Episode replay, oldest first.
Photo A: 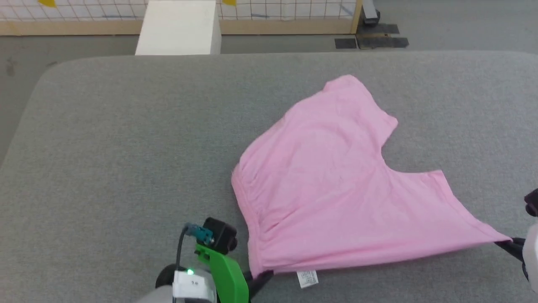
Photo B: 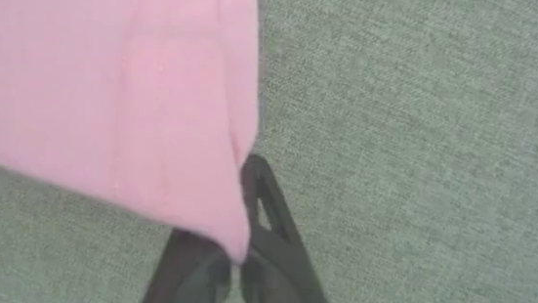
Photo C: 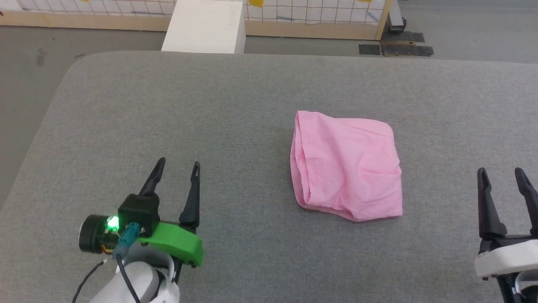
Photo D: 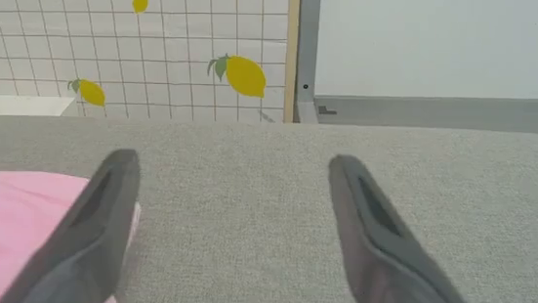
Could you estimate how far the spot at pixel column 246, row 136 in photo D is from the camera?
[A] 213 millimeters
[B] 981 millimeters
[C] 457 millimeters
C
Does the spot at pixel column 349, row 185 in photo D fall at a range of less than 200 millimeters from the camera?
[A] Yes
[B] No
A
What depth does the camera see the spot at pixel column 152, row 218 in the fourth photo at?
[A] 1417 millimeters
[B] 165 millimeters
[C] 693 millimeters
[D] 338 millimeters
D
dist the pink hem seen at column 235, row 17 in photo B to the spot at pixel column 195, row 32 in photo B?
12 millimeters
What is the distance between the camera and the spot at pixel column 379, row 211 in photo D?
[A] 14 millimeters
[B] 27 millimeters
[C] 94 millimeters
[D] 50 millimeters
C
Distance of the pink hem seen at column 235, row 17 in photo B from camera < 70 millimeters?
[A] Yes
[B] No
B
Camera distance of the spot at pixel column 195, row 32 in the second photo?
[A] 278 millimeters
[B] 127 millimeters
B
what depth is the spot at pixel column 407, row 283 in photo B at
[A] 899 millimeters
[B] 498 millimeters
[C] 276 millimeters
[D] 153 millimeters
D
